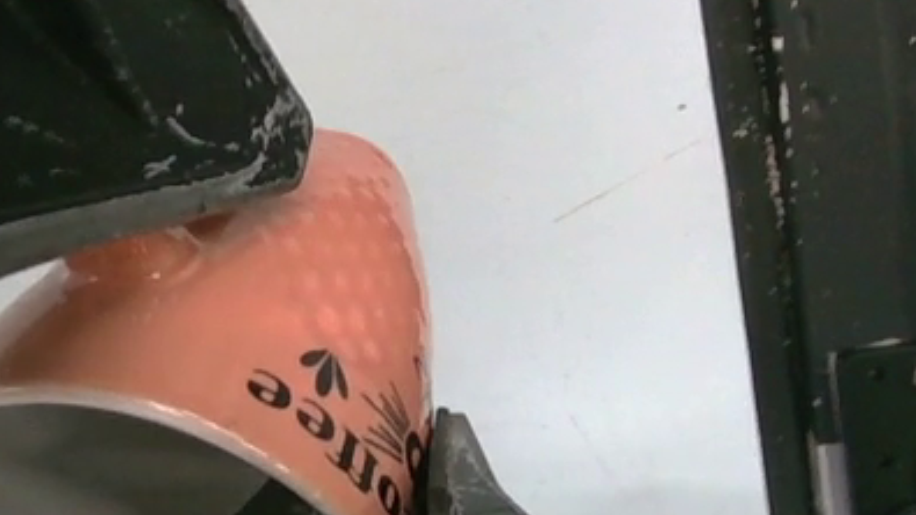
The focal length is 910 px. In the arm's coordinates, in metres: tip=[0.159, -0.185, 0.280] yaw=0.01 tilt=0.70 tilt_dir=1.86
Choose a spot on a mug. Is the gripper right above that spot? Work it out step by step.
Mug: at (202, 365)
Going straight down, the gripper lands at: (529, 237)
Offset right in the image ≈ -0.010 m
Offset up in the image ≈ 0.023 m (as if seen from straight overhead; perspective puts the point's pixel below the landing spot)
Image right, in the arm's axes = (cos(yaw), sin(yaw)) = (cos(0.01), sin(0.01)) = (1.000, 0.010)
Image up, in the arm's axes = (-sin(yaw), cos(yaw)) = (-0.010, 1.000)
Move = offset right * image right + offset up * image up = -0.010 * (1.000, 0.010) + 0.023 * (-0.010, 1.000) = (-0.010, 0.023) m
Goal = tip + move = (0.159, -0.185) + (-0.010, 0.023) = (0.149, -0.162) m
Length of the move = sqrt((-0.010)^2 + 0.023^2) = 0.025 m
Lined up (within 0.02 m)? 0.025 >= 0.02, so no
